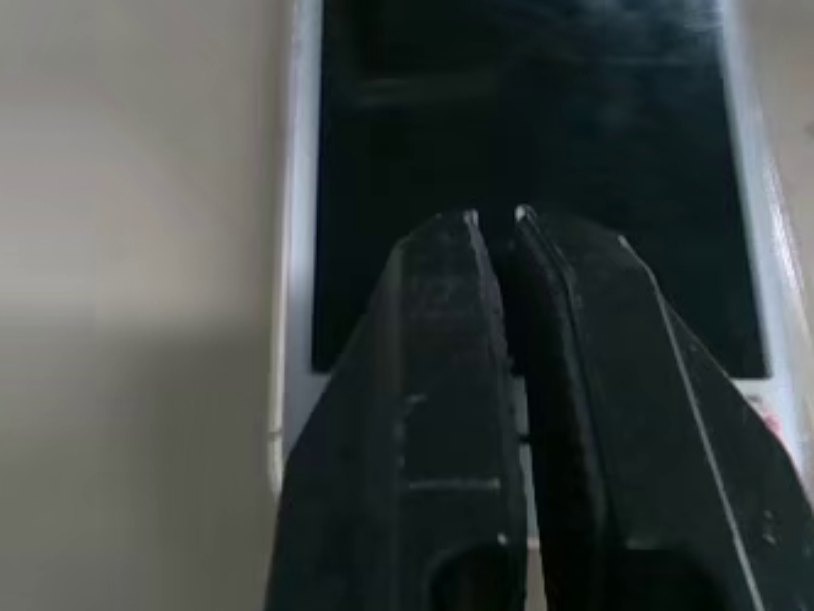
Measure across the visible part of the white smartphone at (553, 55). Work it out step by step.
Real span ~ 5.6 cm
Opposite edges: (290, 67), (743, 47)
Span in pixels = sqrt((743 - 290)**2 + (67 - 47)**2) = 453 px
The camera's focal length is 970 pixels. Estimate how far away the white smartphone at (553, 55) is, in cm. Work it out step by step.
Distance = focal length * real span / span in pixels = 970 * 5.6 / 453 = 12.0 cm
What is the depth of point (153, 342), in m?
0.113
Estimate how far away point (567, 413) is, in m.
0.065
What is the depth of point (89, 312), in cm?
11.5
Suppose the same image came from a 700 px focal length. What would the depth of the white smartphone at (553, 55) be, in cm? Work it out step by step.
Distance = focal length * real span / span in pixels = 700 * 5.6 / 453 = 8.7 cm
